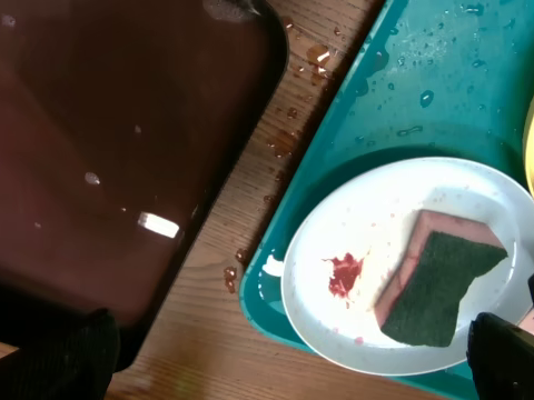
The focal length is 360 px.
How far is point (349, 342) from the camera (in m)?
0.299
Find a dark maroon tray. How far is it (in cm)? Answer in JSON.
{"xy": [104, 93], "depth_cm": 21.6}
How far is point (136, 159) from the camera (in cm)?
23.4
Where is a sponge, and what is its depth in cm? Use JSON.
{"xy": [456, 250], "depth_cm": 23.1}
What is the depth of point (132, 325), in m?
0.290
